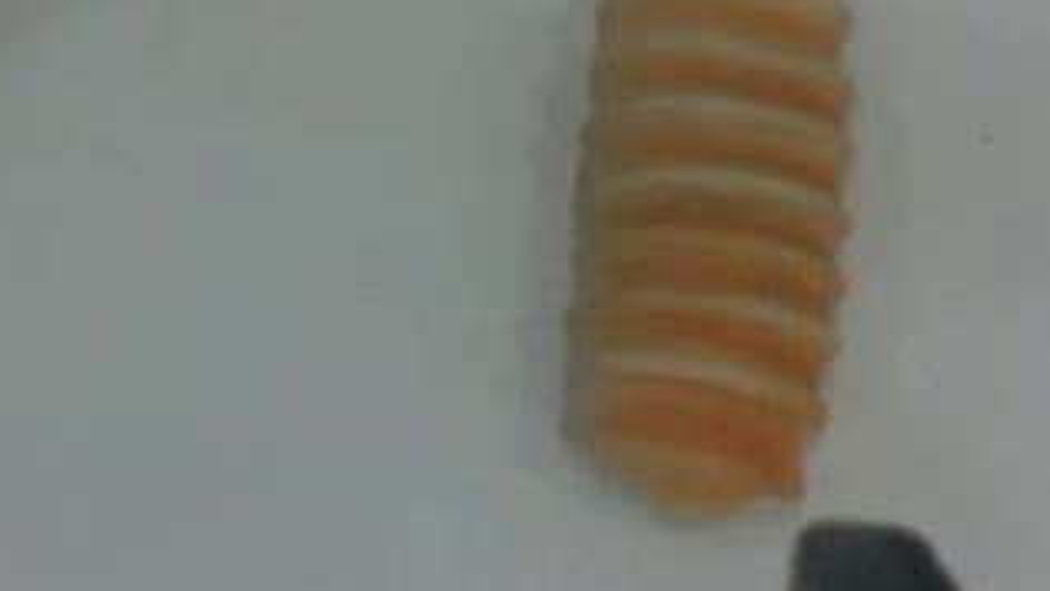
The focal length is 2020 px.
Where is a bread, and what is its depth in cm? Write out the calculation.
Position in the image: (712, 214)
Endpoints: (572, 212), (847, 227)
Size in pixels = sqrt((847 - 572)^2 + (227 - 212)^2) = 275 px
Real size: about 6.5 cm
Depth = focal length * real size / size in pixels = 2020 * 6.5 / 275 = 47.7 cm
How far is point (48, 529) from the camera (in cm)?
48.3
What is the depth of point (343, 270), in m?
0.51
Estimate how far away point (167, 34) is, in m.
0.54
